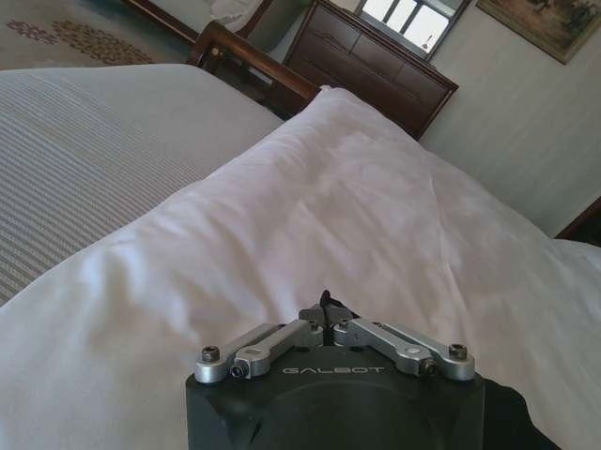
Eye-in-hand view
Along the viewing axis, point (386, 183) lies beyond point (48, 329) by 18.8 inches.
The camera depth at point (159, 28) is 119.5 inches.
From the viewpoint of this photo, point (93, 38) is 85.8 inches away.
Going straight from point (94, 256) to point (48, 329) covers 3.3 inches.
Of point (190, 203) and point (94, 256), the one farther from the camera is point (190, 203).
Point (554, 360) sits 17.7 inches from the camera.
